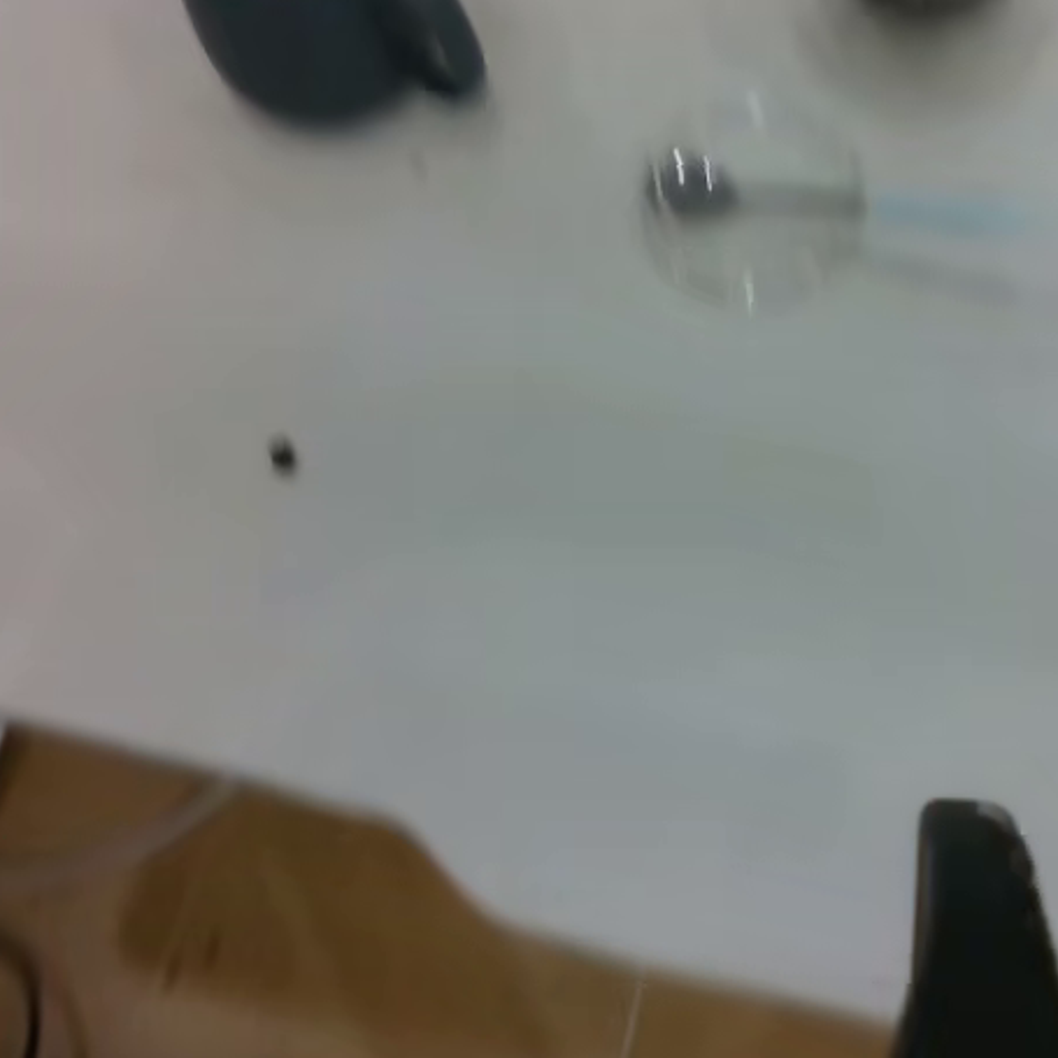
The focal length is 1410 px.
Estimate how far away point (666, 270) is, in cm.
53.4
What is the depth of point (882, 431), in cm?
50.6
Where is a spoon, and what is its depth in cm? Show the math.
Position in the image: (689, 187)
Endpoints: (646, 178), (972, 234)
Apparent size = √((972 - 646)² + (234 - 178)²) = 331 px
Physical size ≈ 12.7 cm
Distance from the camera = focal length × physical size / apparent size = 1410 × 12.7 / 331 = 54.1 cm
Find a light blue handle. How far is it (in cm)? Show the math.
Position in the image: (947, 215)
Endpoints: (868, 213), (1030, 219)
Apparent size = √((1030 - 868)² + (219 - 213)²) = 162 px
Physical size ≈ 6.1 cm
Distance from the camera = focal length × physical size / apparent size = 1410 × 6.1 / 162 = 53.1 cm
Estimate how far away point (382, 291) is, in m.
0.54
